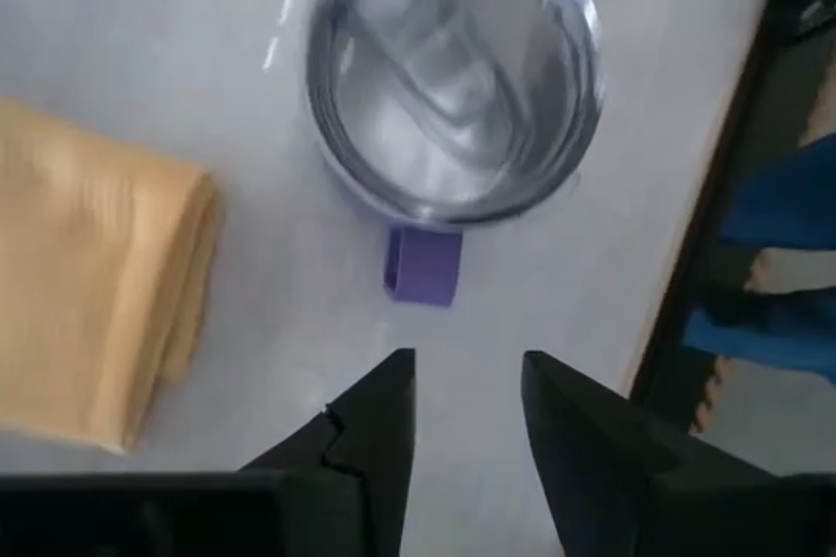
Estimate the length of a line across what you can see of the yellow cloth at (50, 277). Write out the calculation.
Actual size ≈ 13.6 cm
Edge pixels: (24, 431), (77, 129)
Size in pixels = √((77 - 24)² + (431 - 129)²) = 307 px
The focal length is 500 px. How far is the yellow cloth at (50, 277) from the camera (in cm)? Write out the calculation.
Distance from the camera = focal length · actual size / size in pixels = 500 · 13.6 / 307 = 22.1 cm
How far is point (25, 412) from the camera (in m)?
0.22
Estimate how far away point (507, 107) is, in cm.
16.2
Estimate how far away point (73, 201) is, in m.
0.22
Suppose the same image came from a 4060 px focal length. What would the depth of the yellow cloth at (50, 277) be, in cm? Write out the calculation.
Distance from the camera = focal length · actual size / size in pixels = 4060 · 13.6 / 307 = 179.9 cm
